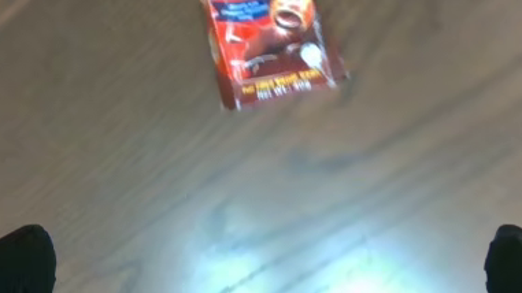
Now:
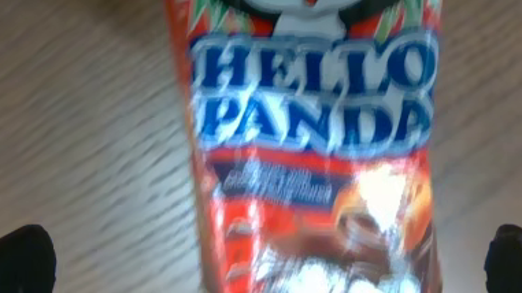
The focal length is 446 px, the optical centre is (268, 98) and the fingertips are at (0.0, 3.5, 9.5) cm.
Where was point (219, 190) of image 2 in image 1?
[220, 17]
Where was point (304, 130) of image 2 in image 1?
out of view
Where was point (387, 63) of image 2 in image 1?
out of view
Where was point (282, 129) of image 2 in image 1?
out of view
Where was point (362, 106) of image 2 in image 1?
out of view
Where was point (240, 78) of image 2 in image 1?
out of view
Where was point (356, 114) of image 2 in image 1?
out of view
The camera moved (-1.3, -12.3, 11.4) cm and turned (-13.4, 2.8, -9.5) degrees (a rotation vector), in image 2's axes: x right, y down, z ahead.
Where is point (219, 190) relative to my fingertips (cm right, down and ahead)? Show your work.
In image 1: (220, 17)
Lens distortion: small
Corrected for the turn = (220, 17) rotated by (13.4, -2.8, 9.5) degrees = (218, -108)
Shift in y = -108 - 190 = -298 px
Pixels from centre = -108 - 98 = -206 px
Depth = (focal length * move down - pixels from centre * move ahead) / shift = (446 * (-12.3) - (-206) * 11.4) / (-298) = (-5485.8 - (-2348.4)) / (-298) = -3137.4 / (-298) = 10.5 cm
Right of the camera = (x - centre x) * depth / focal length = (219 - 268) * 10.5 / 446 = -1.2 cm
Down from the camera = (y - centre y) * depth / focal length = (190 - 98) * 10.5 / 446 = 2.2 cm
From the fingertips = (right, down, depth) - fingertips = (-1.2, 2.2, 10.5) - (0.0, 3.5, 9.5) = (-1.2, -1.3, 1.0) cm
Would closing now pinch that exact spot? maybe
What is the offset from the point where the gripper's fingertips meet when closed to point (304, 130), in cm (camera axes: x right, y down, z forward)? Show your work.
In image 1: out of view, so can't triangulate
Depth by eye: about 9.7 cm
Right of the camera = (x - centre x) * depth / focal length = (304 - 268) * 9.7 / 446 = 0.8 cm
Down from the camera = (y - centre y) * depth / focal length = (130 - 98) * 9.7 / 446 = 0.7 cm
From the fingertips = (right, down, depth) - fingertips = (0.8, 0.7, 9.7) - (0.0, 3.5, 9.5) = (0.8, -2.8, 0.2) cm
Would closing now pinch that exact spot? no
